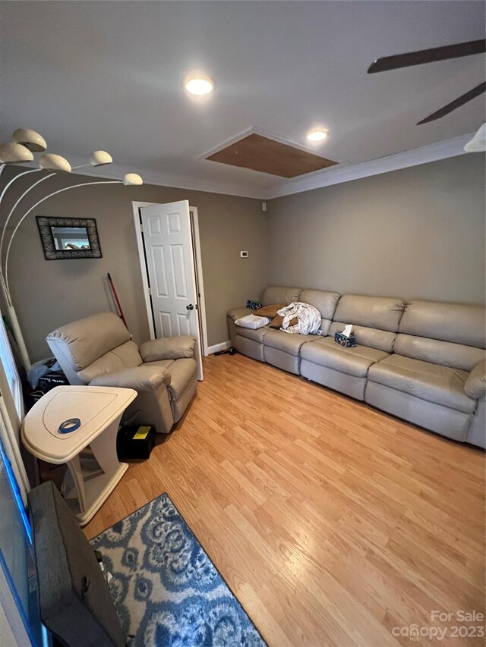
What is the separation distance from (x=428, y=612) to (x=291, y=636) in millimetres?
625

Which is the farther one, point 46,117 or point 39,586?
point 46,117

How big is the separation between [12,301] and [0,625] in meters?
2.53

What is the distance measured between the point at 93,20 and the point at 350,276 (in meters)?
3.17

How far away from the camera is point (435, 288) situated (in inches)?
106

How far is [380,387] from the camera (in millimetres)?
2393

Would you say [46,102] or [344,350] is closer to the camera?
[46,102]

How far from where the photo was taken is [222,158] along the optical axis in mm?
2545

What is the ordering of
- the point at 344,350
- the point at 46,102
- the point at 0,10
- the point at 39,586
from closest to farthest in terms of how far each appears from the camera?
1. the point at 39,586
2. the point at 0,10
3. the point at 46,102
4. the point at 344,350

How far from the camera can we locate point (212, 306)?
12.8 ft

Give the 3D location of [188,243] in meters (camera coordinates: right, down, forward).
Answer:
(-0.59, -0.88, 2.77)

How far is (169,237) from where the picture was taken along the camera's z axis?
9.53 ft

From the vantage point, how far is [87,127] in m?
1.87

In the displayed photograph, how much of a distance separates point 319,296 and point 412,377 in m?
1.62

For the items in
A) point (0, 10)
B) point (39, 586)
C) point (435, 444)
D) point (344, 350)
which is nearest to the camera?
point (39, 586)

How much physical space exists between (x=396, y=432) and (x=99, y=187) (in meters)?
3.76

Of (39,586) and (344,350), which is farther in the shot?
(344,350)

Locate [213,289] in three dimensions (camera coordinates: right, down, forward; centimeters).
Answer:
(-45, -52, 387)

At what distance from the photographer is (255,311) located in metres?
3.88

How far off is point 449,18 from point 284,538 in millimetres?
2606

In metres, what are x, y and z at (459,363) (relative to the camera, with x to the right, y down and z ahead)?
(1.95, 0.36, 2.29)

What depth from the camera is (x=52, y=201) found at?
2.44m

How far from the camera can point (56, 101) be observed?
1524 millimetres
